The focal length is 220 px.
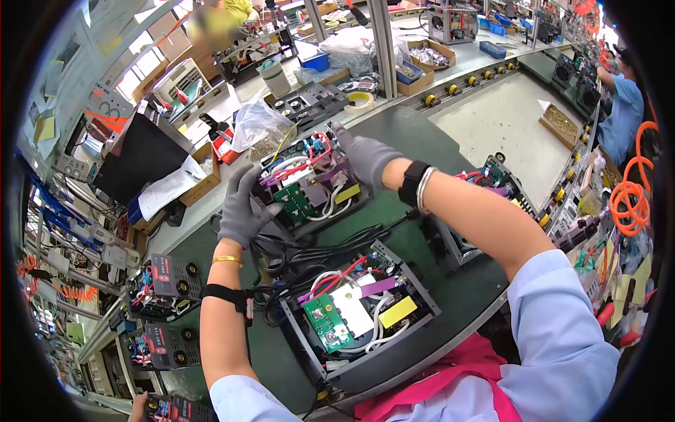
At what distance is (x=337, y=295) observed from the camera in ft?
1.081

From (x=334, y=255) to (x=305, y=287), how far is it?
96 millimetres

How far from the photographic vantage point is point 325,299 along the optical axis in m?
0.323

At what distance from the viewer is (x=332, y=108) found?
2.136 ft

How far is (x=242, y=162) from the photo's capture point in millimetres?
694

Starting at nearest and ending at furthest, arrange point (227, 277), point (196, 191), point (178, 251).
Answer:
point (227, 277)
point (178, 251)
point (196, 191)

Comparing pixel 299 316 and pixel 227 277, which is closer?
pixel 227 277

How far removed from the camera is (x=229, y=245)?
31.5cm

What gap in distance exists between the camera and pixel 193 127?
1.128m

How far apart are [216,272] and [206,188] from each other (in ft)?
1.593

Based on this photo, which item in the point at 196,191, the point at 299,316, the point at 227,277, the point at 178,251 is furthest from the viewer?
the point at 196,191

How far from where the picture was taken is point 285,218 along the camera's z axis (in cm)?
41.4

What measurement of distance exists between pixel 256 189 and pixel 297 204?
8.5cm

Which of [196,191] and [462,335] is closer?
[462,335]

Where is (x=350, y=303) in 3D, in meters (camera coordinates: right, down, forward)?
(0.017, 0.155, 0.321)

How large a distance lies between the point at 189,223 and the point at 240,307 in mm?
493

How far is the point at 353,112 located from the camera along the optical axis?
64.6 cm

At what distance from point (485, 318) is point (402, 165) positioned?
0.369 meters

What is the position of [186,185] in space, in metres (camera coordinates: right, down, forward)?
(-0.544, -0.075, 0.625)

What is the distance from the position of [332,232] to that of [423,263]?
8.25 inches

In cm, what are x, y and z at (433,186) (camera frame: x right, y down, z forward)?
(11.7, -2.5, 25.2)

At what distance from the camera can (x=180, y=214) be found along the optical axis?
638 mm

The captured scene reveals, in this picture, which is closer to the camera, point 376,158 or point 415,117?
point 376,158
